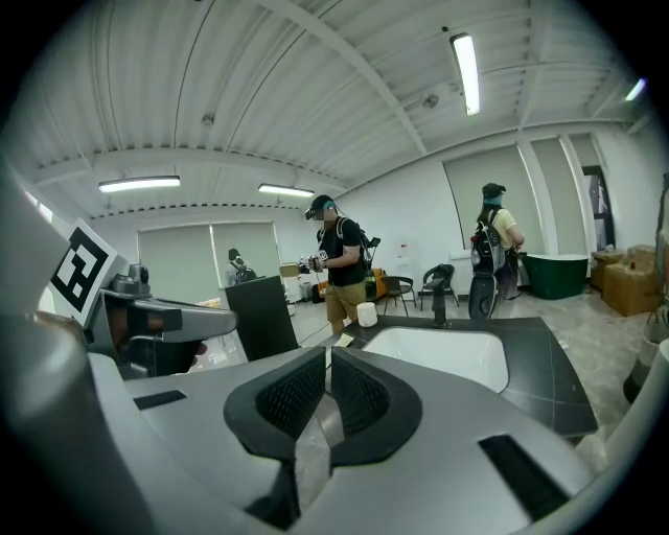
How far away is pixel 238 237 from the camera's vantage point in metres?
3.740

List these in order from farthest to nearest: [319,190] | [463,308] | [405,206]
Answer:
[319,190], [405,206], [463,308]

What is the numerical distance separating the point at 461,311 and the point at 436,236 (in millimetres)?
1463

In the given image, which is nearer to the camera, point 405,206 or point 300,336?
point 300,336

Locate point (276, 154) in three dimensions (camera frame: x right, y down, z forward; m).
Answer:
(-0.879, -1.803, 2.109)

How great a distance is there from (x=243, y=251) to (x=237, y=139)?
2.799 metres

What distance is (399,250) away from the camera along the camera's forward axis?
297.9 cm

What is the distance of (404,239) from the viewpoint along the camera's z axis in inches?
121.25

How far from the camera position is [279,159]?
2.258 meters

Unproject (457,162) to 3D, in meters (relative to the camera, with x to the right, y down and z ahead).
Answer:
(2.362, -1.997, 2.191)

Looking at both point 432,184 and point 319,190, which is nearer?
point 432,184

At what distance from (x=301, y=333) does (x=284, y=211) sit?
356.1 centimetres

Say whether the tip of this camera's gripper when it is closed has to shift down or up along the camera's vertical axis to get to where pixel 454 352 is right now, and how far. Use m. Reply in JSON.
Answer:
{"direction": "down", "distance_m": 0.242}

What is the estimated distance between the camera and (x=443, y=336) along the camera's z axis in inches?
19.38

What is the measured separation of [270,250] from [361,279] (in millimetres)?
3626

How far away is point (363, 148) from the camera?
7.819ft

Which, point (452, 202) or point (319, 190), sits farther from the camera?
point (319, 190)

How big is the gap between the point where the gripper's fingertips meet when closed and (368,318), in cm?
63.3

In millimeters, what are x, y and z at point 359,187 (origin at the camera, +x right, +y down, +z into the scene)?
(650, -1950, 3557)

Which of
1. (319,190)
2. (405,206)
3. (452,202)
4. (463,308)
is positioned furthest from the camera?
(319,190)

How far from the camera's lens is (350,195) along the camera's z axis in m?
3.737

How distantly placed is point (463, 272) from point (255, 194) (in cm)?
439.6

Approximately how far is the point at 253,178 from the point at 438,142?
3.511 m

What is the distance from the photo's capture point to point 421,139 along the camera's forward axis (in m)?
2.142

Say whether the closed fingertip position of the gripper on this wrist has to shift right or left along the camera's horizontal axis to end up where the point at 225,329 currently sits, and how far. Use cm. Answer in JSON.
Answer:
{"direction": "left", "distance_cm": 8.8}

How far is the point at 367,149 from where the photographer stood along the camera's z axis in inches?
95.07

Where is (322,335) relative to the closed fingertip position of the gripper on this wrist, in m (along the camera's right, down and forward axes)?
(-0.143, 0.997, 2.224)
